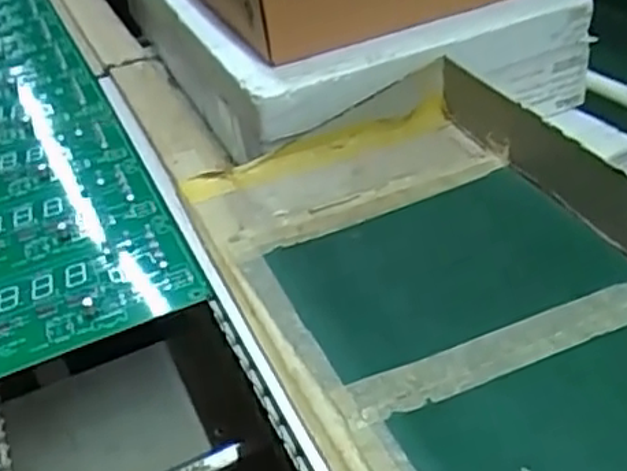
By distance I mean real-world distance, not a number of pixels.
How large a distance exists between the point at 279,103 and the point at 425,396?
24.4 cm

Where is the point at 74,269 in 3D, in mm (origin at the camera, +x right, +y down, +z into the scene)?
(-139, 19, 456)

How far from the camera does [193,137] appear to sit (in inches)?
21.50

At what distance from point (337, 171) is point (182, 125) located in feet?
0.42

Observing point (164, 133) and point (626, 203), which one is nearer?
point (626, 203)

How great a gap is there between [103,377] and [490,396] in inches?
11.53

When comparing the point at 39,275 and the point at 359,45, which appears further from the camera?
the point at 359,45

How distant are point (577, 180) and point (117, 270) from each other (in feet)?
0.89

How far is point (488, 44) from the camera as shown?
1.825ft

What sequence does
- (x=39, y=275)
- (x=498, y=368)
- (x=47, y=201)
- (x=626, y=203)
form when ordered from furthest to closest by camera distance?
1. (x=47, y=201)
2. (x=39, y=275)
3. (x=626, y=203)
4. (x=498, y=368)

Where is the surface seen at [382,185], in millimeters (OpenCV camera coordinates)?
(43, -31, 480)

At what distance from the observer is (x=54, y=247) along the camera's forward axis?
0.48 metres

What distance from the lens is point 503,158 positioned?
19.28 inches

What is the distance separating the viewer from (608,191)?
0.42 metres

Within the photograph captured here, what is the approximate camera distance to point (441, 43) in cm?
54.1

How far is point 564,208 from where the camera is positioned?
1.487 ft

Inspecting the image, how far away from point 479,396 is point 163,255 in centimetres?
20.7

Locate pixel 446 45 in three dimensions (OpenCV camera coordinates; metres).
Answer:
(0.094, -0.134, 0.540)

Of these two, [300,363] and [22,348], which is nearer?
[300,363]

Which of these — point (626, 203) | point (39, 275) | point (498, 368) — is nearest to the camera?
point (498, 368)

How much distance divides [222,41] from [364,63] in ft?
0.41

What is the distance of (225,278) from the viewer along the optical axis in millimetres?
420

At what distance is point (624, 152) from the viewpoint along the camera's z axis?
589mm
